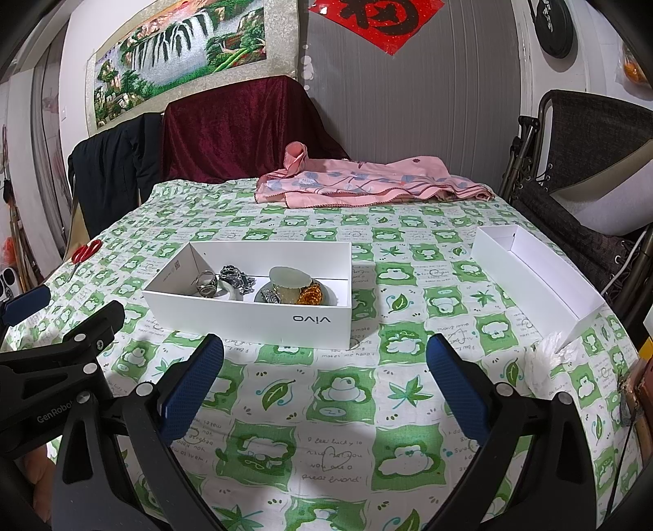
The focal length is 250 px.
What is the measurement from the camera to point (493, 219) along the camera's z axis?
1.279 feet

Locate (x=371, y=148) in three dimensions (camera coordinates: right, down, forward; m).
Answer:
(0.153, -0.387, 0.744)

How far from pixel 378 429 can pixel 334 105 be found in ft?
2.72

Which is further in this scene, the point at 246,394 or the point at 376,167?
the point at 376,167

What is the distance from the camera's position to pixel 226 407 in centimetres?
14.4

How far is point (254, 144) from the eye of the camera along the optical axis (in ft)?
1.91

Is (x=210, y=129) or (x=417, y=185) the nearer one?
(x=417, y=185)

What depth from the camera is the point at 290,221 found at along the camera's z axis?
1.277ft

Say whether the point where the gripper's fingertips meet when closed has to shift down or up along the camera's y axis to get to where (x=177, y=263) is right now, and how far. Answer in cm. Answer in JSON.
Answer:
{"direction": "up", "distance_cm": 4.1}

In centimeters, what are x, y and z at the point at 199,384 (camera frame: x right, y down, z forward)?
(-4.3, 4.0, 7.2)

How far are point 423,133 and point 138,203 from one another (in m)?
1.06

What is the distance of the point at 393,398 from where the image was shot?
0.15 metres

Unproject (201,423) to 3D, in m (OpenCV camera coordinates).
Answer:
(-0.083, 0.105, 0.131)

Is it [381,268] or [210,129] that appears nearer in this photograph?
[381,268]

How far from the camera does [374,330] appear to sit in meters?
0.20

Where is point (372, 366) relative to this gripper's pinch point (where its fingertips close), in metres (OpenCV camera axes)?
(0.034, 0.036, 0.043)

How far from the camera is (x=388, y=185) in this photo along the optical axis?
465 mm

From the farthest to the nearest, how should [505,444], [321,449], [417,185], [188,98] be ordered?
[188,98] > [417,185] > [321,449] > [505,444]

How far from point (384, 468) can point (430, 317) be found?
0.14m

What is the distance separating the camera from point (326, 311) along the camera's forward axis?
0.551 feet

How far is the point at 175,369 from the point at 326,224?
12.97 inches

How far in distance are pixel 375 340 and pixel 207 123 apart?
2.272 feet

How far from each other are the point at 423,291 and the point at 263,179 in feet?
1.48

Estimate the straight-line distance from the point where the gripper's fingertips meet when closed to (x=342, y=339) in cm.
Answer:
5.6

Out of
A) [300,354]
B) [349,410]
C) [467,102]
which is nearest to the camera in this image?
[349,410]

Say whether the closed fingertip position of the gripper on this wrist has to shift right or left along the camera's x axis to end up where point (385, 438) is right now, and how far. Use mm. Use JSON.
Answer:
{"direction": "right", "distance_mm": 36}

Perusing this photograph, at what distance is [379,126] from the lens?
0.70 metres
